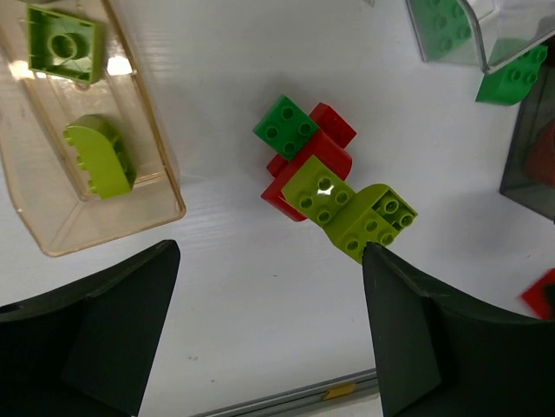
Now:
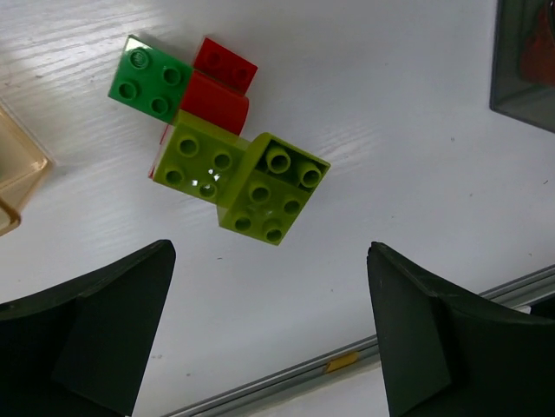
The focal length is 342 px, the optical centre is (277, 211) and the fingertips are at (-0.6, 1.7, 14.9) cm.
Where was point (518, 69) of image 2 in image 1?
[522, 168]
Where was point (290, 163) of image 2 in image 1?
[397, 208]
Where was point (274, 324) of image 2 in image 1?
[296, 345]
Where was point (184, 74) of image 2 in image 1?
[313, 129]
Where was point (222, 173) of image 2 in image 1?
[338, 206]
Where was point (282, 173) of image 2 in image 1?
[390, 214]
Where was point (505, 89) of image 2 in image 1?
[512, 179]
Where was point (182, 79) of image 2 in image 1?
[311, 132]
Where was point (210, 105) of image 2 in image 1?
[329, 155]
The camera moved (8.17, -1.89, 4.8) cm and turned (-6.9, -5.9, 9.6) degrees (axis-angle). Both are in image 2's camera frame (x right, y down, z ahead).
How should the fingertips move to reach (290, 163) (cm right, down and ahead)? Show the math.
In image 1: (397, 208)
Lens distortion: small
Without the rotation = (397, 208) rotated by (6.9, 5.9, -9.6) degrees = (434, 141)
Shift in x = 434 - 290 = 144 px
Pixels from centre = 434 - 277 = 157 px
Depth = (focal length × move right - pixels from centre × move ahead) / shift = (342 × 8.17 - 157 × 4.8) / 144 = (2794.14 - 753.6) / 144 = 2040.54 / 144 = 14.2 cm
Right of the camera = (x - centre x) × depth / focal length = (290 - 277) × 14.2 / 342 = 0.5 cm
Down from the camera = (y - centre y) × depth / focal length = (163 - 211) × 14.2 / 342 = -2.0 cm
Offset = (right, down, depth) - fingertips = (0.5, -2.0, 14.2) - (-0.6, 1.7, 14.9) = (1.1, -3.7, -0.7) cm
Between the fingers? no
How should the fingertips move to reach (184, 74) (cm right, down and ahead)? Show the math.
In image 1: (313, 129)
Lens distortion: small
Without the rotation = (313, 129) rotated by (6.9, 5.9, -9.6) degrees = (332, 74)
Shift in x = 332 - 184 = 148 px
Pixels from centre = 332 - 277 = 55 px
Depth = (focal length × move right - pixels from centre × move ahead) / shift = (342 × 8.17 - 55 × 4.8) / 148 = (2794.14 - 264) / 148 = 2530.14 / 148 = 17.1 cm
Right of the camera = (x - centre x) × depth / focal length = (184 - 277) × 17.1 / 342 = -4.7 cm
Down from the camera = (y - centre y) × depth / focal length = (74 - 211) × 17.1 / 342 = -6.9 cm
Offset = (right, down, depth) - fingertips = (-4.7, -6.9, 17.1) - (-0.6, 1.7, 14.9) = (-4.1, -8.6, 2.2) cm
Between the fingers? no
